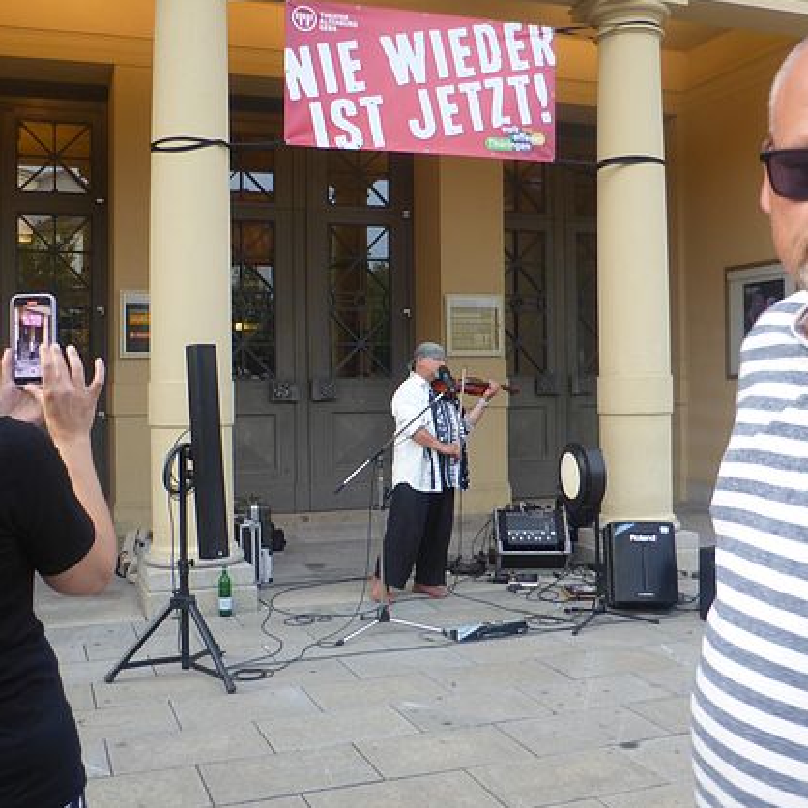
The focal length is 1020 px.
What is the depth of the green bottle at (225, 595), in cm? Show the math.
Edge pixels: (225, 567), (226, 617)
Actual size across the view ≈ 30.1 cm
Size in the image = sqrt((226 - 225)^2 + (617 - 567)^2) = 50 px
Distance from the camera = focal length * actual size / size in the image = 1020 * 30.1 / 50 = 614.0 cm
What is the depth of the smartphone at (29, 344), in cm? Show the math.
Edge pixels: (33, 293), (33, 384)
Actual size across the view ≈ 15.1 cm
Size in the image = 384 - 293 = 91 px
Distance from the camera = focal length * actual size / size in the image = 1020 * 15.1 / 91 = 169.3 cm
